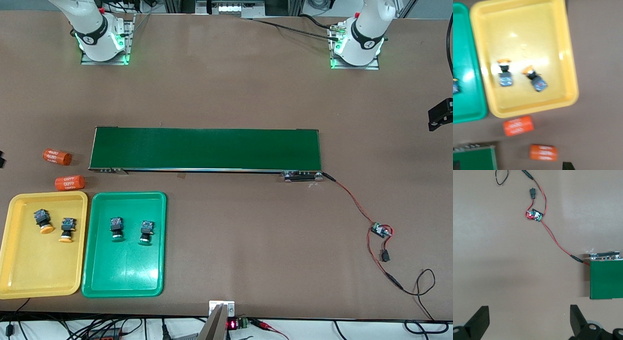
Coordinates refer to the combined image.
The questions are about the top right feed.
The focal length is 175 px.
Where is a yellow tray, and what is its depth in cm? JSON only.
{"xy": [528, 30], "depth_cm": 52.0}
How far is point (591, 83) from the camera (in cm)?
54.4
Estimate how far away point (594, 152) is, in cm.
57.0
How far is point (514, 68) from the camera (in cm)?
53.2
